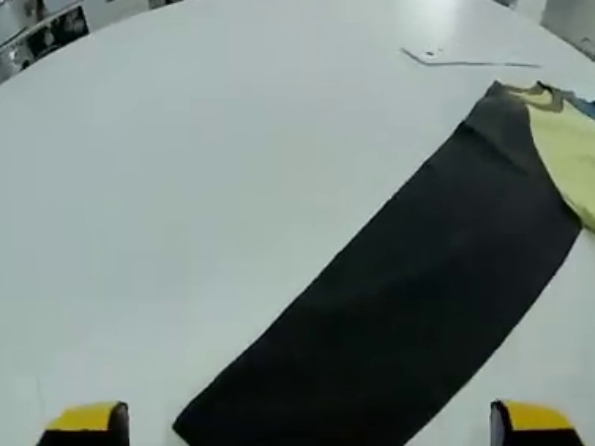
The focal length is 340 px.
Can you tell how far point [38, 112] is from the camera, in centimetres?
It's 37.1 cm away.
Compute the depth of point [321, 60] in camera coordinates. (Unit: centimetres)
The camera is 36.3 cm from point [321, 60].
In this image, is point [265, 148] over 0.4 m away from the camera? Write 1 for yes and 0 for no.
0
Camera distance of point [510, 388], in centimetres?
About 13.9 cm from the camera.
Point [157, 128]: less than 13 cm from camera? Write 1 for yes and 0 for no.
0
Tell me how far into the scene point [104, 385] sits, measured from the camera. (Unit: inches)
Somewhere near 5.8 in.
